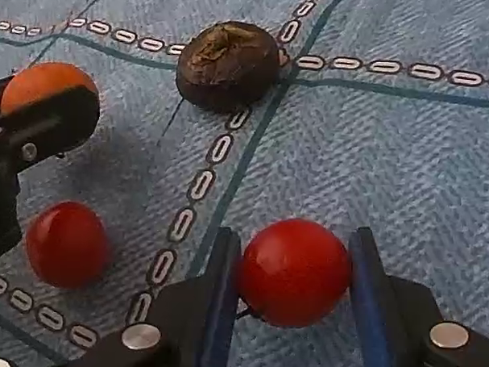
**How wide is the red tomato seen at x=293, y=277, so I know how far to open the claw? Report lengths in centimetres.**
approx. 2.5 cm

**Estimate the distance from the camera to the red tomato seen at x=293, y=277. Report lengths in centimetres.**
approx. 10.9 cm

